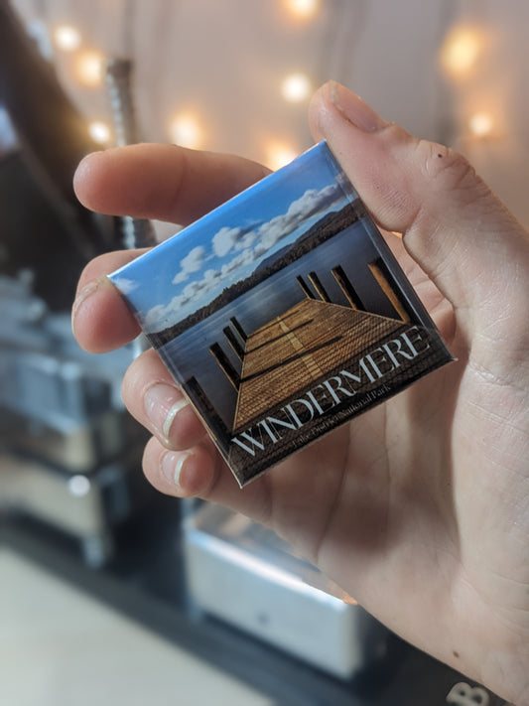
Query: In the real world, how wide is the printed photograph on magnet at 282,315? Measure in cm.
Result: Measured across, the printed photograph on magnet at 282,315 comes to 5.0 cm.
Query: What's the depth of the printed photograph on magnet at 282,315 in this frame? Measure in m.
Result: From the lens, the printed photograph on magnet at 282,315 is about 0.201 m away.
